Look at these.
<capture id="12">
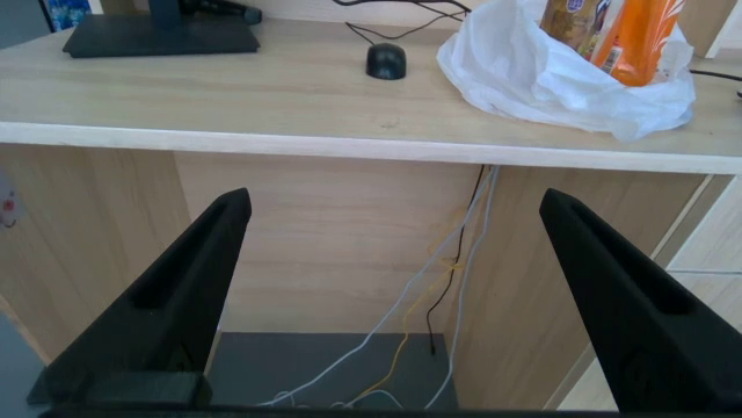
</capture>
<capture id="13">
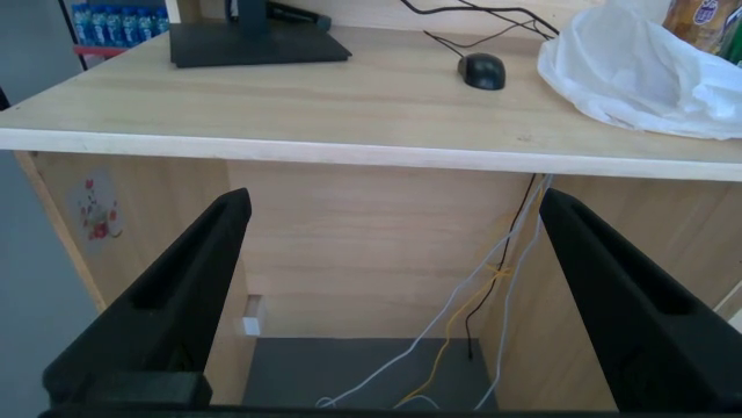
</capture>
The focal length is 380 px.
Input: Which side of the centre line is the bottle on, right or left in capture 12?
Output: right
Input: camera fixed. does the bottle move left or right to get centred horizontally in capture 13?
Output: right
